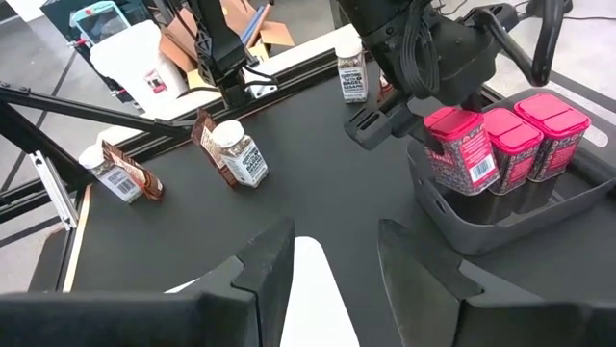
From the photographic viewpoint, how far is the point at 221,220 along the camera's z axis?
484 millimetres

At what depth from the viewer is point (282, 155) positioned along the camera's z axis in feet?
1.782

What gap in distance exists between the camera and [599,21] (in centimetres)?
186.2

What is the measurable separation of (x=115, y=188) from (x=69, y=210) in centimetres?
12.0

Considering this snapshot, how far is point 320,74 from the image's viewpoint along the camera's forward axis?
0.653 metres

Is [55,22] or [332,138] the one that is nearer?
[332,138]

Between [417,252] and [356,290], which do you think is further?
[356,290]

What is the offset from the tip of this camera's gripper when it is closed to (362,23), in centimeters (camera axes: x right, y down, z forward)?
(3.5, -14.9, 15.8)

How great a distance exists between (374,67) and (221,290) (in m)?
0.648

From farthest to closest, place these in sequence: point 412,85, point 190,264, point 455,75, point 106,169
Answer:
1. point 106,169
2. point 190,264
3. point 412,85
4. point 455,75

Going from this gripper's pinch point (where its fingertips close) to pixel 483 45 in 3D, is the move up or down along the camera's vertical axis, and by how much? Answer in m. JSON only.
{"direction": "up", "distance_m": 0.118}

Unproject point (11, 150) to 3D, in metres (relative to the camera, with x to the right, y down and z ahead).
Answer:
(-2.645, -0.213, 2.731)

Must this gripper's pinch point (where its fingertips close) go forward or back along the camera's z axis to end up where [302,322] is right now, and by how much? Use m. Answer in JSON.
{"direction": "forward", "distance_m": 0.174}

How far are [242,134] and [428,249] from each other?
1.311 ft

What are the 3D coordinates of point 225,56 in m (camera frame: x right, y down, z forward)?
(-0.150, -0.212, 0.555)

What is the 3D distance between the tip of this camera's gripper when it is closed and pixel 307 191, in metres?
0.370

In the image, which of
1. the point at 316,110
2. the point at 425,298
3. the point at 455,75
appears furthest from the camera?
the point at 316,110

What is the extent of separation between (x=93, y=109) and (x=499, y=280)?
662 mm

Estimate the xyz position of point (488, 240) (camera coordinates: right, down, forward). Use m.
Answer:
(0.189, 0.069, 0.328)

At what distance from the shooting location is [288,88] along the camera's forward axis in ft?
2.123

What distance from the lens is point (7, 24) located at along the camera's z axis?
537.9 centimetres

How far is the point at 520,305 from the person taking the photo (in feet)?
0.151

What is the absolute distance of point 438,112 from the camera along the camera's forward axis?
1.146 feet

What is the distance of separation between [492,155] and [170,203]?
0.487 m

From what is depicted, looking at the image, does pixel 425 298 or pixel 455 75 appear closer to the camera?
pixel 425 298

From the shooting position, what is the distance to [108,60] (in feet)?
6.701

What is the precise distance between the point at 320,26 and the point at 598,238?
2853 mm
